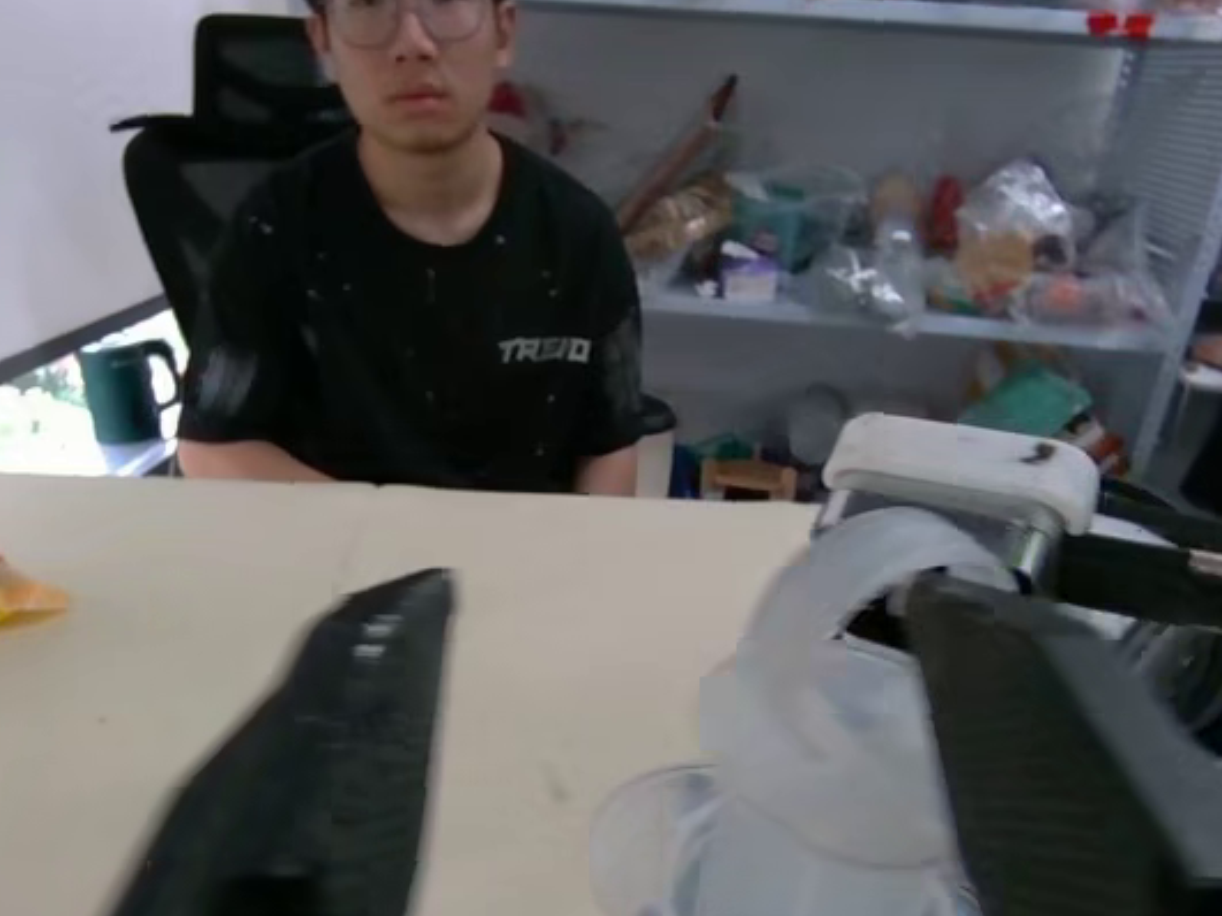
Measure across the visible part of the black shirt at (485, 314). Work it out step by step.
Physical size ≈ 44.2 cm
Edge pixels: (204, 297), (638, 324)
Size in the image = √((638 - 204)² + (324 - 297)²) = 435 px
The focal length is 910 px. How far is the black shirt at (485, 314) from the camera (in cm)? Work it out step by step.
Distance = focal length · physical size / size in the image = 910 · 44.2 / 435 = 92.5 cm
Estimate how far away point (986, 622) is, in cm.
8.6
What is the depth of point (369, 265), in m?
0.873
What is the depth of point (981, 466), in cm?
15.7
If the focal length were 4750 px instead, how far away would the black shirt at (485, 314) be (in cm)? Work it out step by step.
Distance = focal length · physical size / size in the image = 4750 · 44.2 / 435 = 482.6 cm
